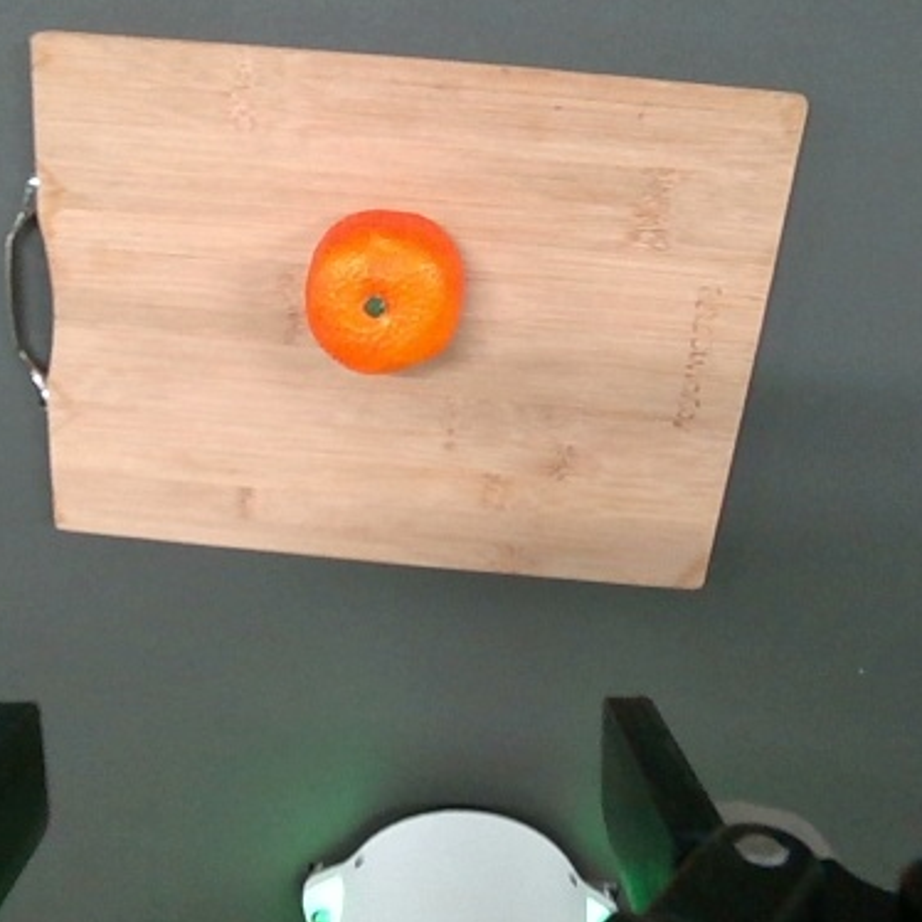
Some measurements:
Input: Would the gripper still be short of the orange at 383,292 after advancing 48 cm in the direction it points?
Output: no
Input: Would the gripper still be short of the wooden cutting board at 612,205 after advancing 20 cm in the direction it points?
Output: yes
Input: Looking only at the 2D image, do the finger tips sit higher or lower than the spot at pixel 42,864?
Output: higher
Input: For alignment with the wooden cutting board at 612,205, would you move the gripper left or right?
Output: right
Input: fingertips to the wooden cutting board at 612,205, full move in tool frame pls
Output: 10.8 cm right / 12.4 cm up / 26.4 cm forward
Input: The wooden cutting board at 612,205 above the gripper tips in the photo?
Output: yes
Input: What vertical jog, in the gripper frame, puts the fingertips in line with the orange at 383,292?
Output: 8.6 cm up
